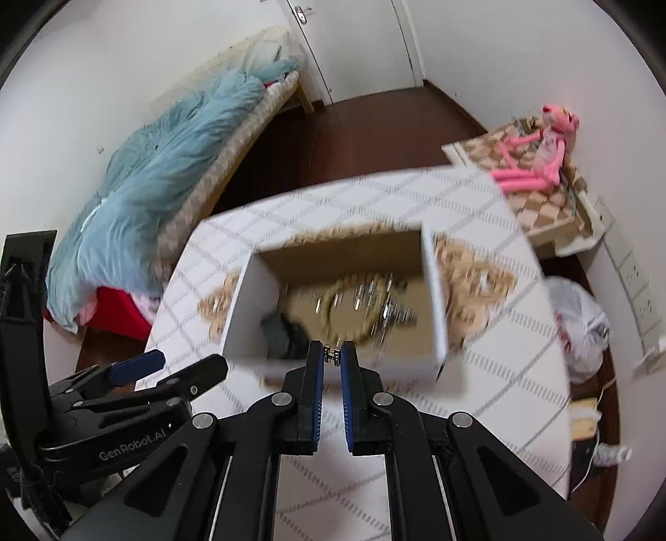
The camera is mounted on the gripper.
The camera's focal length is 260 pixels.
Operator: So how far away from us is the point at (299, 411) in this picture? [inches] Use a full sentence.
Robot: Measured from the camera, the point at (299, 411) is 2.8 inches away.
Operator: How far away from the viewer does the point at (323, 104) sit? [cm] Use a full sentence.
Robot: The distance from the camera to the point at (323, 104) is 197.7 centimetres.
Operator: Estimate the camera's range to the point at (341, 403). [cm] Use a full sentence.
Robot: The point at (341, 403) lies at roughly 22.1 centimetres from the camera.
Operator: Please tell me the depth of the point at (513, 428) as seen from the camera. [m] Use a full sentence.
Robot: Along the camera's viewing axis, the point at (513, 428) is 0.152 metres out.
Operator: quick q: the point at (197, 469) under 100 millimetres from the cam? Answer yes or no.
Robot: Yes.
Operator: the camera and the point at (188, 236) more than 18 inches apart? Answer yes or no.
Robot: Yes.
